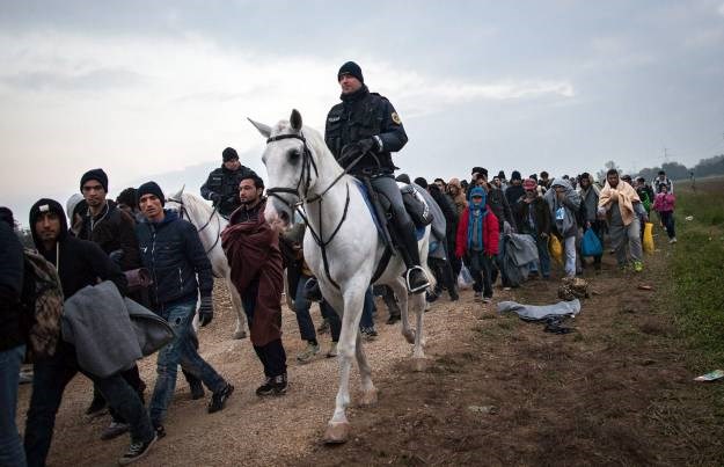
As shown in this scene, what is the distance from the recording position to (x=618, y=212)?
11.6 metres

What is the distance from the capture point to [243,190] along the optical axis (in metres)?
5.79

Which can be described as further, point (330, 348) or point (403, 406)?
point (330, 348)

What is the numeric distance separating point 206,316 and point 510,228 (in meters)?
7.94

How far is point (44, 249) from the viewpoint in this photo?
14.1 ft

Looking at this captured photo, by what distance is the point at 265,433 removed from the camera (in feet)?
15.1

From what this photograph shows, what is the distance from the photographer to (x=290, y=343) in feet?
27.9

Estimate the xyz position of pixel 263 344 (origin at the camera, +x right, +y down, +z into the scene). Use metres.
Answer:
(-1.11, 1.25, 5.53)

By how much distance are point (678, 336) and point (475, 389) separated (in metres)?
3.06

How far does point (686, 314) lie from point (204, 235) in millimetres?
7829

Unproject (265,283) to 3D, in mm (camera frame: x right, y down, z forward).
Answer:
(-1095, 567, 5586)

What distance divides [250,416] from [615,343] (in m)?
4.68

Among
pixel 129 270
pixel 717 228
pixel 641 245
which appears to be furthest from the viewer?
pixel 717 228

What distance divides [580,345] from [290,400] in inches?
154

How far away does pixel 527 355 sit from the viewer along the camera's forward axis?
250 inches

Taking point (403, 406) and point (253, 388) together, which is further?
point (253, 388)

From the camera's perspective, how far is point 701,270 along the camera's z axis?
9.53m

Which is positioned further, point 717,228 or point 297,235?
point 717,228

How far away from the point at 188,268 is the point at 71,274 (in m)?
1.19

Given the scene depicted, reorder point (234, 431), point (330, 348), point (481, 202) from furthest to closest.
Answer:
point (481, 202) > point (330, 348) > point (234, 431)

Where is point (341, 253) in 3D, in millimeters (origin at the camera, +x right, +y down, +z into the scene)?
(-195, 184, 4586)

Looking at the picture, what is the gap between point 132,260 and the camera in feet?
18.8

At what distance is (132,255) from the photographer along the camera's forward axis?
575cm
